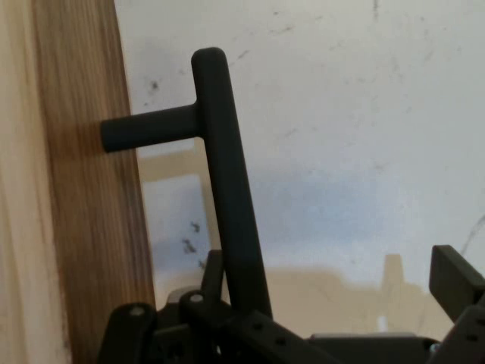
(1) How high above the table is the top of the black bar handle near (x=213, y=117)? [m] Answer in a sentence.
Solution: It reaches 0.078 meters.
